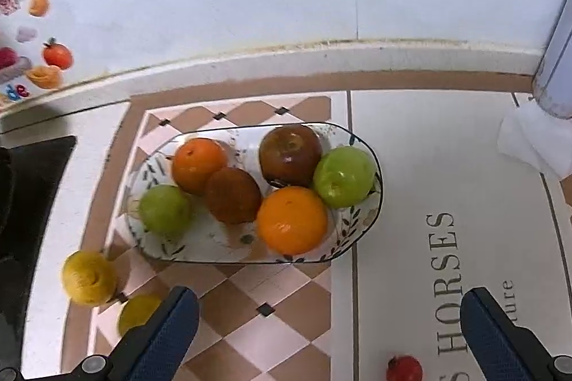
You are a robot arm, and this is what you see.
Input: Any idea how wide the orange at (294,214) is in millimetres? A rough figure will do.
Output: 62 millimeters
Input: Any idea how wide the green apple at (345,175) is in millimetres? A rough figure will do.
Output: 51 millimeters
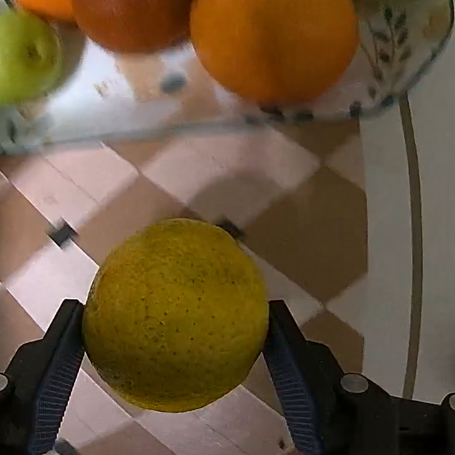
Input: Any idea how wide the speckled yellow citrus at (176,313) is in millimetres? A rough figure will do.
Output: 52 millimeters
